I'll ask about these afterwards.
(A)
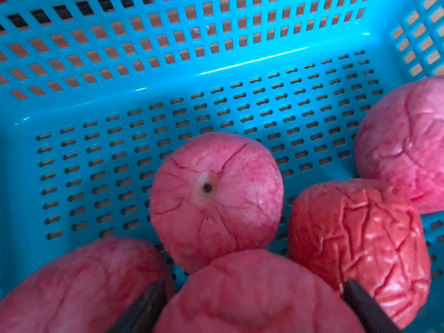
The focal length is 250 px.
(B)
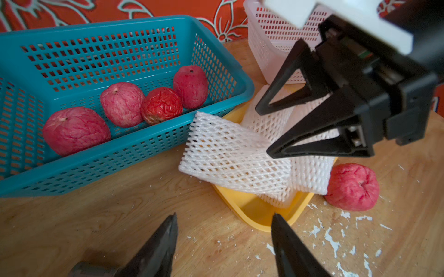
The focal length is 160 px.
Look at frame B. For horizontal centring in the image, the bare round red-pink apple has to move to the right.
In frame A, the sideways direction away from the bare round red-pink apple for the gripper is left.
